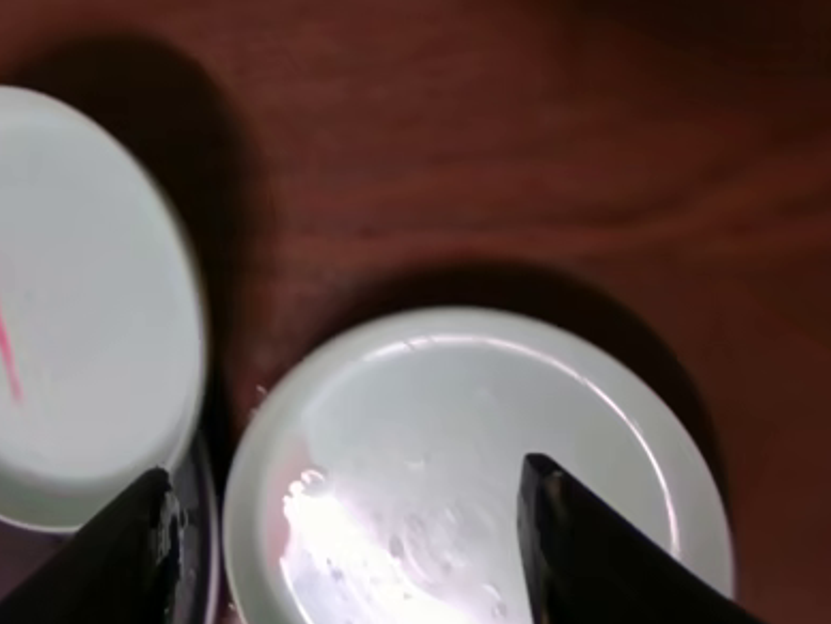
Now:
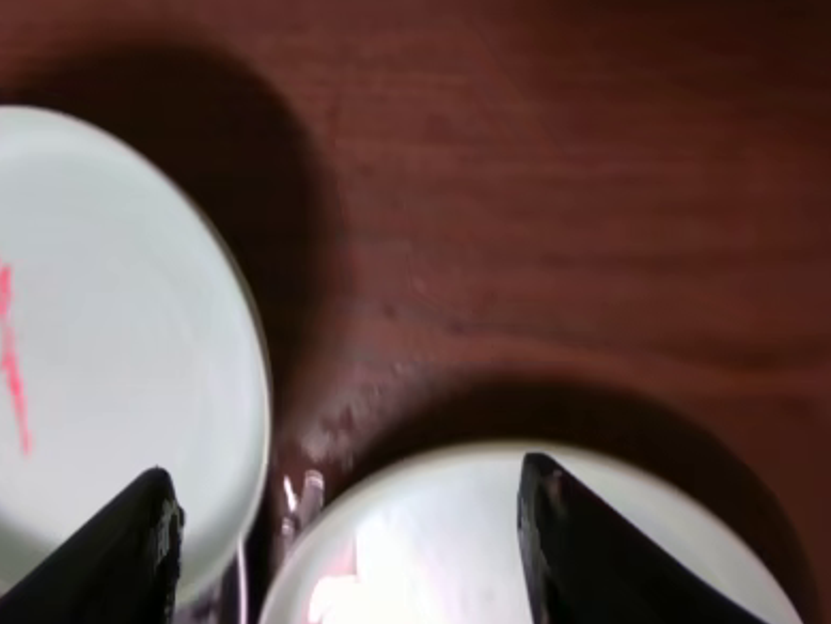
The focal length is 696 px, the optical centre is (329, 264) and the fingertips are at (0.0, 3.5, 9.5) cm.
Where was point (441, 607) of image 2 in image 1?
[389, 477]
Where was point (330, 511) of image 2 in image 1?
[275, 394]
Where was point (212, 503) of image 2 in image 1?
[173, 419]
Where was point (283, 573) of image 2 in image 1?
[242, 454]
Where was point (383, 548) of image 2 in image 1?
[330, 429]
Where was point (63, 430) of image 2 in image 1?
[47, 376]
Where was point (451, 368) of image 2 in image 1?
[368, 265]
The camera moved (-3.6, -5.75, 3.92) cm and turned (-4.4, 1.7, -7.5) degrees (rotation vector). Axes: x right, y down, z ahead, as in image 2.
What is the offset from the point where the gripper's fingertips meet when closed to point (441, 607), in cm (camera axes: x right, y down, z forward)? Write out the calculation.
Same point in image 1: (389, 477)
Lens distortion: small
With the camera's turn undone = (389, 477) rotated by (4.4, -1.7, 7.5) degrees = (343, 424)
Shift in y = 424 - 607 = -183 px
Pixels from centre = 424 - 264 = 160 px
Depth = (focal length * move down - pixels from centre * move ahead) / shift = (696 * (-5.75) - 160 * 3.92) / (-183) = (-4002 - 627.2) / (-183) = -4629.2 / (-183) = 25.3 cm
Right of the camera = (x - centre x) * depth / focal length = (441 - 329) * 25.3 / 696 = 4.1 cm
Down from the camera = (y - centre y) * depth / focal length = (607 - 264) * 25.3 / 696 = 12.5 cm
From the fingertips = (right, down, depth) - fingertips = (4.1, 12.5, 25.3) - (0.0, 3.5, 9.5) = (4.1, 9.0, 15.8) cm
Between the fingers? no
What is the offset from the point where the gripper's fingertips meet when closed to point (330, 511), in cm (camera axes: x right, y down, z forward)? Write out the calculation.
Same point in image 1: (275, 394)
Lens distortion: small
With the camera's turn undone = (275, 394) rotated by (4.4, -1.7, 7.5) degrees = (242, 330)
Shift in y = 330 - 511 = -181 px
Pixels from centre = 330 - 264 = 66 px
Depth = (focal length * move down - pixels from centre * move ahead) / shift = (696 * (-5.75) - 66 * 3.92) / (-181) = (-4002 - 258.72) / (-181) = -4260.72 / (-181) = 23.5 cm
Right of the camera = (x - centre x) * depth / focal length = (330 - 329) * 23.5 / 696 = 0.0 cm
Down from the camera = (y - centre y) * depth / focal length = (511 - 264) * 23.5 / 696 = 8.3 cm
From the fingertips = (right, down, depth) - fingertips = (0.0, 8.3, 23.5) - (0.0, 3.5, 9.5) = (0.0, 4.8, 14.0) cm
Between the fingers? no
